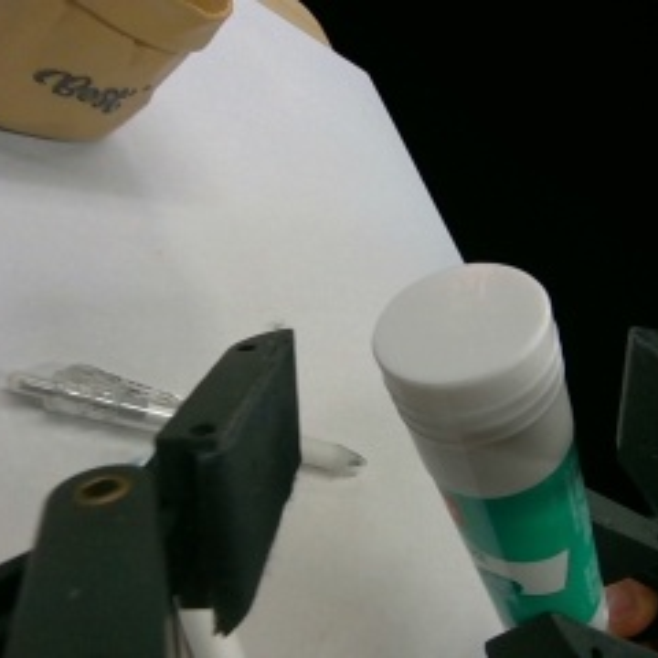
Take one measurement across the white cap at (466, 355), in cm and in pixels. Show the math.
Actual size ≈ 2.5 cm
Opposite edges: (385, 376), (556, 333)
Size in the image = sqrt((556 - 385)^2 + (376 - 333)^2) = 176 px
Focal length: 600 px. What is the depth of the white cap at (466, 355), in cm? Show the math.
Depth = focal length * actual size / size in the image = 600 * 2.5 / 176 = 8.5 cm
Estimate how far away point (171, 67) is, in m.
0.21
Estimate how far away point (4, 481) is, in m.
0.15
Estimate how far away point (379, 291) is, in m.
0.39
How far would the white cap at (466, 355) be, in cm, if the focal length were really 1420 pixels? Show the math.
Depth = focal length * actual size / size in the image = 1420 * 2.5 / 176 = 20.2 cm
